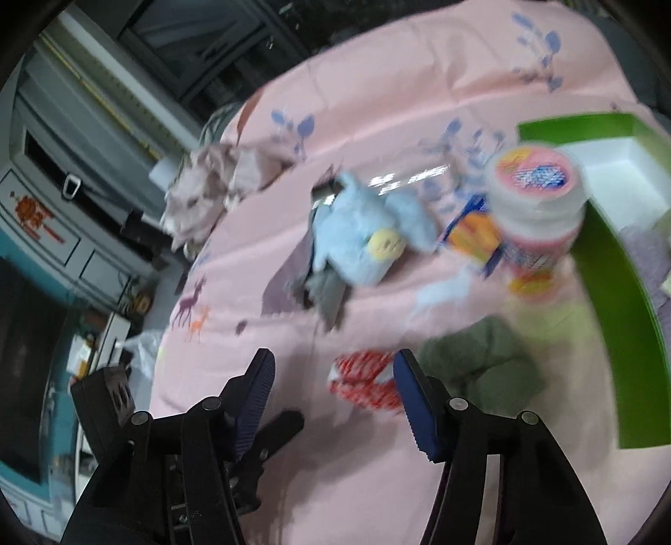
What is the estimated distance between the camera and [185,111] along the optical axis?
3.214ft

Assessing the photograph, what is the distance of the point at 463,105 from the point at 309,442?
0.549 meters

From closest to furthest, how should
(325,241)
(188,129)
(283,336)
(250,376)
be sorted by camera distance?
(250,376) → (325,241) → (283,336) → (188,129)

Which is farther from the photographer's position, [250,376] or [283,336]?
[283,336]

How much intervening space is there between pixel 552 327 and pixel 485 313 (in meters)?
0.059

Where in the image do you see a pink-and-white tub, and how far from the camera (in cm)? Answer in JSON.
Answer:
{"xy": [537, 210], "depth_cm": 9.2}

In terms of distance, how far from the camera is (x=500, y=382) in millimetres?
124

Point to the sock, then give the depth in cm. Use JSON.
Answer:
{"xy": [365, 382], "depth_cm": 15.3}

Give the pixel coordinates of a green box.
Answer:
(617, 285)

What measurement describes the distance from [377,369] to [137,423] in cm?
13.5

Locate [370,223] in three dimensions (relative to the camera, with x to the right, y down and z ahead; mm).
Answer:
(27, -48, 190)

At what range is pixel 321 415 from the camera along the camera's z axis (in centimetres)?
20.6

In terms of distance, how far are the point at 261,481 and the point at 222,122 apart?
838mm

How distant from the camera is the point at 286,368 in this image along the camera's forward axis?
0.835 ft

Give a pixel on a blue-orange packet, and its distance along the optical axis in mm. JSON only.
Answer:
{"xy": [474, 235], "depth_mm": 189}

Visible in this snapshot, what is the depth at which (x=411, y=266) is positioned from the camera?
0.240 meters

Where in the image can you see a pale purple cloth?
(648,252)

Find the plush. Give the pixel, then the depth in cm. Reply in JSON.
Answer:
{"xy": [361, 235], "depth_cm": 19.2}

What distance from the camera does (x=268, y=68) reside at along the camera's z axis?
84.9 centimetres

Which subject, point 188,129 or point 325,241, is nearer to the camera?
point 325,241

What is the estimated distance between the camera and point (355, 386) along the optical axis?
0.511 feet

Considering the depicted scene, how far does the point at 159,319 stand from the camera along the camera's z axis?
1.585 meters

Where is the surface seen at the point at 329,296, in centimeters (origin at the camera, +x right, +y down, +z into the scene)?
(-0.4, 0.9, 24.0)
